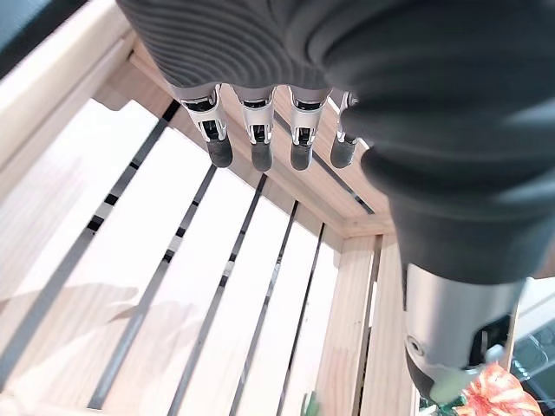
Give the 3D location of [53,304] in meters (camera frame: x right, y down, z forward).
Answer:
(-0.208, 0.073, 0.245)

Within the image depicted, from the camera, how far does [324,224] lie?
0.507m

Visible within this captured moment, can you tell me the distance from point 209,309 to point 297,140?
259 millimetres

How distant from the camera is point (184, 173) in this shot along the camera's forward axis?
0.344 m

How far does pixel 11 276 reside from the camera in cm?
22.6

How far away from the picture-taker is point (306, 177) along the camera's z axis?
0.434 metres

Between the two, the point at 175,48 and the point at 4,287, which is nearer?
the point at 175,48

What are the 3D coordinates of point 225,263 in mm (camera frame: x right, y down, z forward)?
(-78, 52, 362)

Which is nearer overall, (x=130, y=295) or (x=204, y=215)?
(x=130, y=295)

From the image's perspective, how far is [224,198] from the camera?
376mm

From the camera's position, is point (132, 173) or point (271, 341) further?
point (271, 341)

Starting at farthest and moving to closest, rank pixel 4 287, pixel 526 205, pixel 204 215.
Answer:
pixel 204 215
pixel 4 287
pixel 526 205

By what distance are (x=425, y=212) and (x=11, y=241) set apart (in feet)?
1.011

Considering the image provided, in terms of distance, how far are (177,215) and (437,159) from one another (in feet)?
1.028

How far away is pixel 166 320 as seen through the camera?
30.5cm

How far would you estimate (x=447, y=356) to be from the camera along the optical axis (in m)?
0.094

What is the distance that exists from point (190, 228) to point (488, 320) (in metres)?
0.311

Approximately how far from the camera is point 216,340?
1.117 feet

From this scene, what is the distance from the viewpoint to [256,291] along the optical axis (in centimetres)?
39.0

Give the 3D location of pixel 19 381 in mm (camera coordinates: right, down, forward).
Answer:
(-216, 129, 218)

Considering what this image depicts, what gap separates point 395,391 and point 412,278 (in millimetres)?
358

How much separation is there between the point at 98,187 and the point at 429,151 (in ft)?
1.022

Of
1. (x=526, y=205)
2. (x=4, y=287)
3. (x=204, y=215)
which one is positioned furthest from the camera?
(x=204, y=215)
